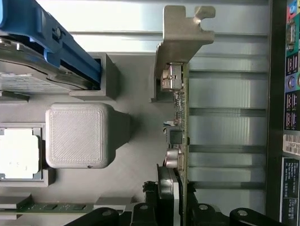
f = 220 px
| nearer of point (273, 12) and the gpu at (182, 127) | the gpu at (182, 127) |
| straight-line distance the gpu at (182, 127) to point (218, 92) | 11.7 centimeters |
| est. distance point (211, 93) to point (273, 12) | 9.9 centimeters |
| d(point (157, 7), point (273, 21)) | 11.9 centimeters |
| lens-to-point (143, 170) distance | 23.6 centimeters |
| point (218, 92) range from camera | 24.0 centimeters |
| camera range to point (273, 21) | 22.0 centimeters |
